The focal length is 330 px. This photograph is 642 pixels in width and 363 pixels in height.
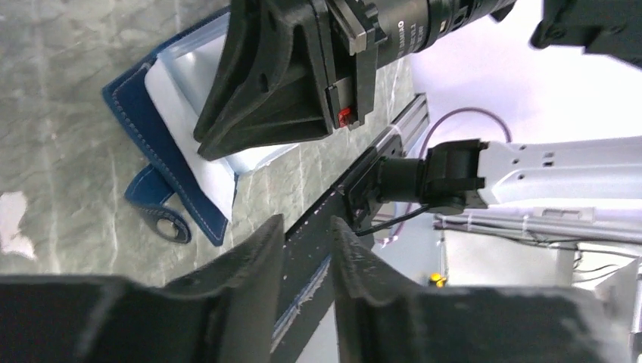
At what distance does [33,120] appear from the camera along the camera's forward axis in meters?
0.155

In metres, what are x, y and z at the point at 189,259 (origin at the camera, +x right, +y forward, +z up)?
(-0.092, 0.229, -0.053)

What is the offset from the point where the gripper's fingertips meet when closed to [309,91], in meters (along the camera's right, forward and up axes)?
(0.000, 0.023, 0.066)

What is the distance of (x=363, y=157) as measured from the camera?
0.452 meters

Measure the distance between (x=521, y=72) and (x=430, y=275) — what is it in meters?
0.460

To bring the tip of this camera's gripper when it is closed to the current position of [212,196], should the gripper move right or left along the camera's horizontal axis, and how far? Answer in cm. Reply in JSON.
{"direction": "left", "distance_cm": 6.0}

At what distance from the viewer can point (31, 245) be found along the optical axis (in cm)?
15.6

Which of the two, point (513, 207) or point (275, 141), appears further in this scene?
point (513, 207)

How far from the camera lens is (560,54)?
528mm

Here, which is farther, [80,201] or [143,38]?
[143,38]

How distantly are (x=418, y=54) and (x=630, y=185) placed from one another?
17.33 inches

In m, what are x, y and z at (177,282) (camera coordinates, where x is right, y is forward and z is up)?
(-0.033, 0.076, -0.023)

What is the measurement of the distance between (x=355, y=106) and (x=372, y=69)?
0.114ft

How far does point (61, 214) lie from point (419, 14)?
0.652 feet

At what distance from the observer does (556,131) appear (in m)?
0.588

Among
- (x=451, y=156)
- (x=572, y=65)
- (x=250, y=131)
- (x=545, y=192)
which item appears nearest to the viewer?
(x=250, y=131)

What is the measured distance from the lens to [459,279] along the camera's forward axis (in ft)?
3.399

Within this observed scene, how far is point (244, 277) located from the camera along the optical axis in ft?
0.261

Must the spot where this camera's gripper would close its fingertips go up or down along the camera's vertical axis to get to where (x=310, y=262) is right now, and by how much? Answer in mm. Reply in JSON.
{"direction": "down", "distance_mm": 68}

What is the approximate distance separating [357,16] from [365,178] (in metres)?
0.329

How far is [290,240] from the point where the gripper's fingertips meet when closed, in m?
0.178

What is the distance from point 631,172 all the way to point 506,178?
99mm

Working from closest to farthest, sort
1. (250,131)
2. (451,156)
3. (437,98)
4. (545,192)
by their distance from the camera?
(250,131) < (545,192) < (451,156) < (437,98)

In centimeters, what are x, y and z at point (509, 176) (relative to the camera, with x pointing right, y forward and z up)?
(20.6, 35.2, 0.8)

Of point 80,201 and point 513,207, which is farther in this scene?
point 513,207

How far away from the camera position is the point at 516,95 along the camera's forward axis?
592 millimetres

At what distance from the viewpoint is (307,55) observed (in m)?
0.131
